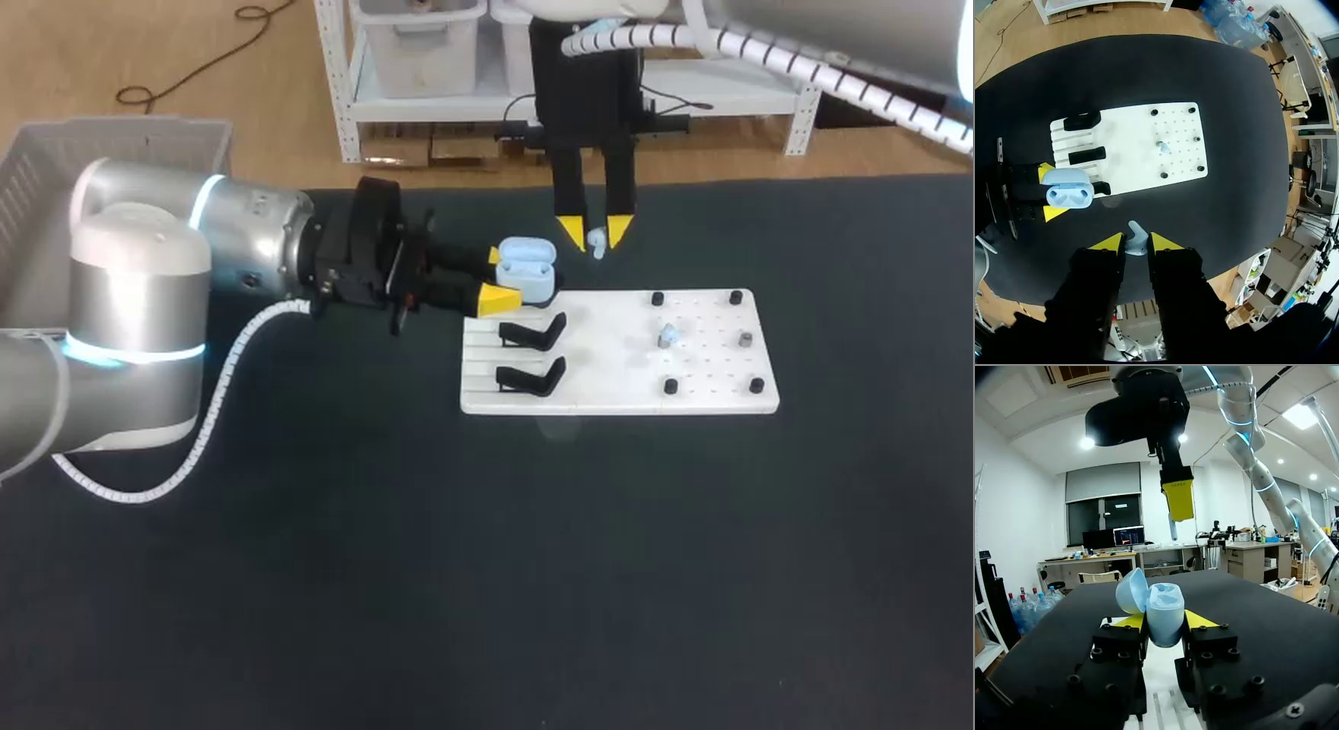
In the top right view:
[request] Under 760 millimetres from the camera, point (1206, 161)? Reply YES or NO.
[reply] YES
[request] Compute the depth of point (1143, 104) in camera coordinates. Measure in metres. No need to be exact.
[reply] Close to 0.28 metres.
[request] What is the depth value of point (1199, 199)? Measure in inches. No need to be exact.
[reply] It's about 14 inches away.
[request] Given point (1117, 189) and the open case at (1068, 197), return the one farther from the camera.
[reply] point (1117, 189)
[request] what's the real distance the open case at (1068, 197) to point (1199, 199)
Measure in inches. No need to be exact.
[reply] Best guess: 11 inches.
